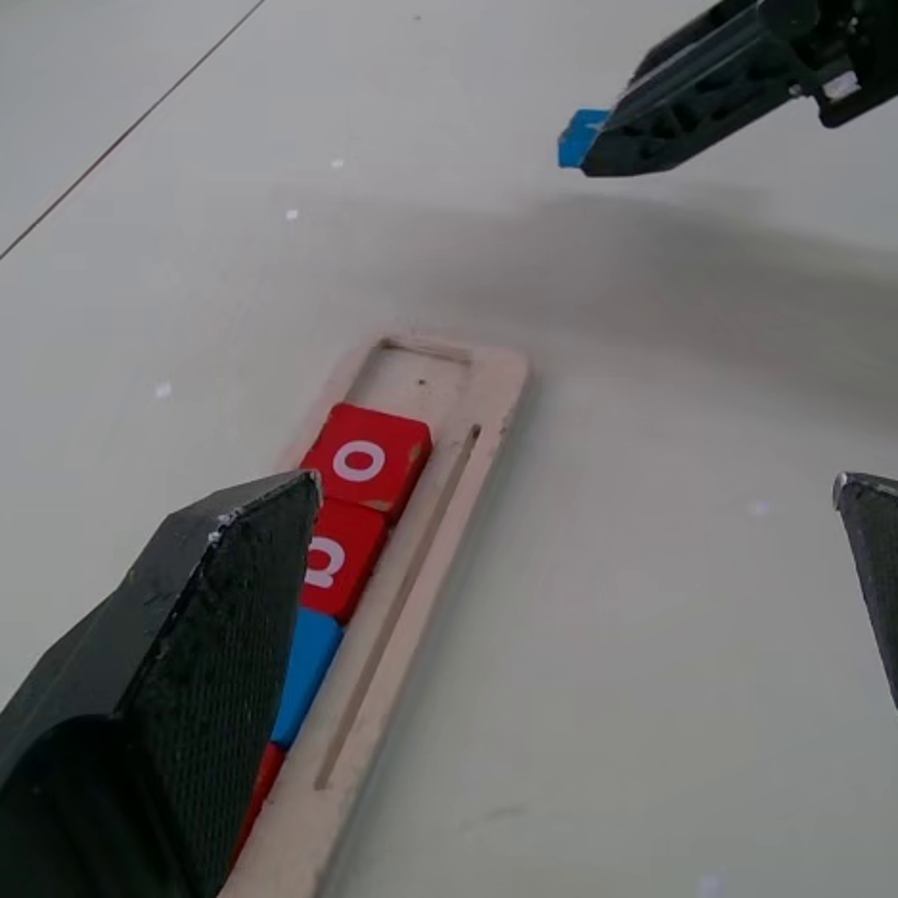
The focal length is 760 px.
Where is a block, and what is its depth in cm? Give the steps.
Location: (368, 456)
Edge pixels: (316, 440), (418, 477)
Apparent size = √((418 − 316)² + (477 − 440)²) = 109 px
Real size ≈ 3.1 cm
Depth = focal length × real size ÷ apparent size = 760 × 3.1 ÷ 109 = 21.6 cm
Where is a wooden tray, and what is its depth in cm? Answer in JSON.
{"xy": [462, 389], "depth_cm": 23.4}
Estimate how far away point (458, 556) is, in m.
0.199
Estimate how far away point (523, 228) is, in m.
0.277
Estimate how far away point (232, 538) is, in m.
0.073
